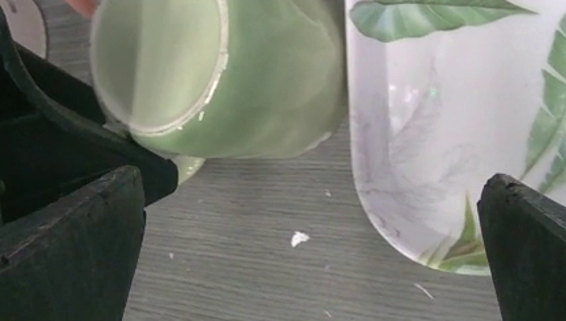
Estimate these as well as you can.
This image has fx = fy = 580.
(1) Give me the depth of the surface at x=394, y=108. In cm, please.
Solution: 25.0
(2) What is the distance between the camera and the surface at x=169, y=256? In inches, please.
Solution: 12.9
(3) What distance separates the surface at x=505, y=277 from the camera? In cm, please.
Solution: 12.9
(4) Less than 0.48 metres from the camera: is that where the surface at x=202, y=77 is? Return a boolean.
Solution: true
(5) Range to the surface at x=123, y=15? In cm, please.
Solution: 22.5
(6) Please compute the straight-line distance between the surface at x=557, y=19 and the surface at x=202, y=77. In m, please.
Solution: 0.137
